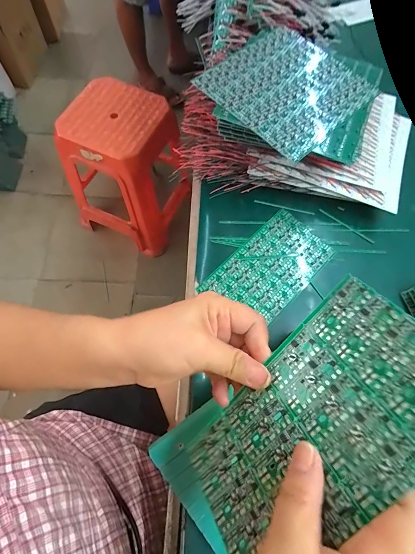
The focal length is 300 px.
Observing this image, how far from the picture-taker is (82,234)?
4.826ft

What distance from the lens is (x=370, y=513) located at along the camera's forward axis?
153 millimetres

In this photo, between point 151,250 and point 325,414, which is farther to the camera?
point 151,250

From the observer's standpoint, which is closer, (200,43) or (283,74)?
(283,74)

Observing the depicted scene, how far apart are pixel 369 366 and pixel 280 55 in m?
0.477

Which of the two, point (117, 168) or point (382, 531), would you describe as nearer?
point (382, 531)

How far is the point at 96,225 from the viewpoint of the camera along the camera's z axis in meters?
1.284

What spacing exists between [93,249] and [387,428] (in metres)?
1.505

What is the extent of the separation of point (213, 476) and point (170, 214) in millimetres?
1093

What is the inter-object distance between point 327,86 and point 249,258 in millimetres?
273

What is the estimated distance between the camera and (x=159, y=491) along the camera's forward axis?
0.409 m

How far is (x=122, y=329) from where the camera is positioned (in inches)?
9.19

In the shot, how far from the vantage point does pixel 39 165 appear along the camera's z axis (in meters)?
1.364

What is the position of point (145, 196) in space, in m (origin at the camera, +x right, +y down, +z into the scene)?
(-0.211, -0.274, 1.022)

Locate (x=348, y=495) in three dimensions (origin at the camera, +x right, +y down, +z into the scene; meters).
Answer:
(0.077, 0.119, 0.162)

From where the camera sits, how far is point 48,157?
4.340ft

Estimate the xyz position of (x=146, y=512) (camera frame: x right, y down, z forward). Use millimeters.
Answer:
(-79, 305, 388)

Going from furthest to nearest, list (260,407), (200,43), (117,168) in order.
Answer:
1. (117,168)
2. (200,43)
3. (260,407)

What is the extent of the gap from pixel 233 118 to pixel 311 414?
0.372 m

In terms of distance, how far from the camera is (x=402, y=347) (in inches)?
6.64

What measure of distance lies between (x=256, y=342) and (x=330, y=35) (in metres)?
0.634

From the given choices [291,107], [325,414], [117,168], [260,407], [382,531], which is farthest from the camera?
[117,168]

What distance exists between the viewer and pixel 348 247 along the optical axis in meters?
0.449
